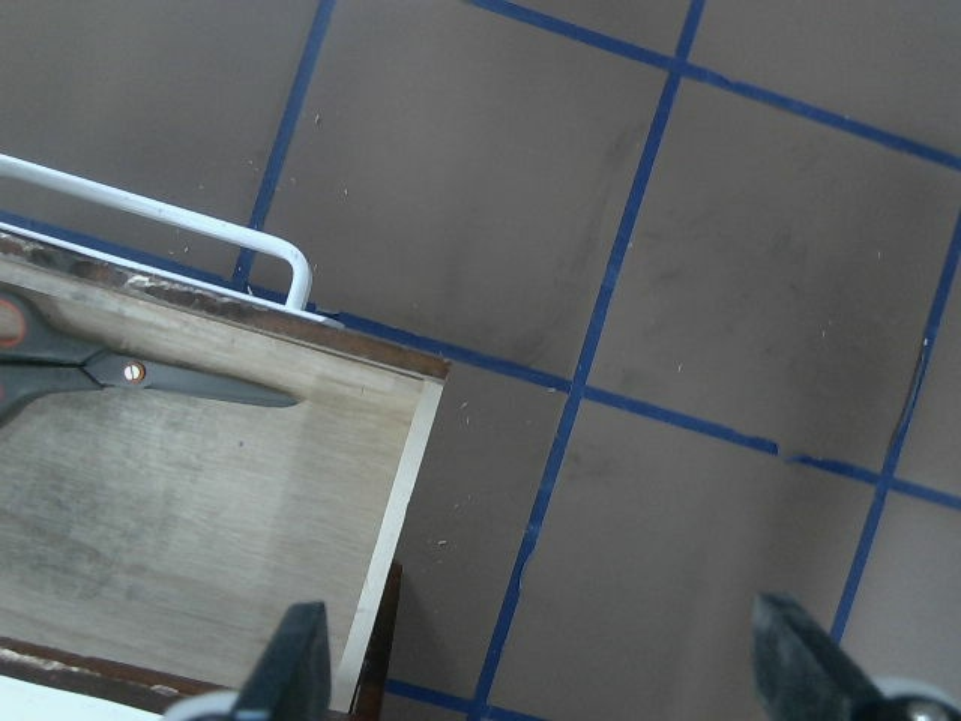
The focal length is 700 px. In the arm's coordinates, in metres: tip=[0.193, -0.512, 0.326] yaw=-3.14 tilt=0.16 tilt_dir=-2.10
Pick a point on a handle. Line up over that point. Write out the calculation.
Handle: pixel (15, 168)
Where the gripper would land: (467, 462)
Error right in the image ≈ -0.211 m
Error up in the image ≈ 0.156 m
Image right, in the arm's axes = (cos(yaw), sin(yaw)) = (cos(-3.14), sin(-3.14)) = (-1.000, -0.002)
Image up, in the arm's axes = (-sin(yaw), cos(yaw)) = (0.002, -1.000)
Move = error right * image right + error up * image up = -0.211 * (-1.000, -0.002) + 0.156 * (0.002, -1.000) = (0.211, -0.156) m
New position = tip + move = (0.193, -0.512) + (0.211, -0.156) = (0.404, -0.668) m
Length of the move = sqrt(0.211^2 + (-0.156)^2) = 0.262 m
Lined up already (within 0.02 m)? 0.262 >= 0.02, so no
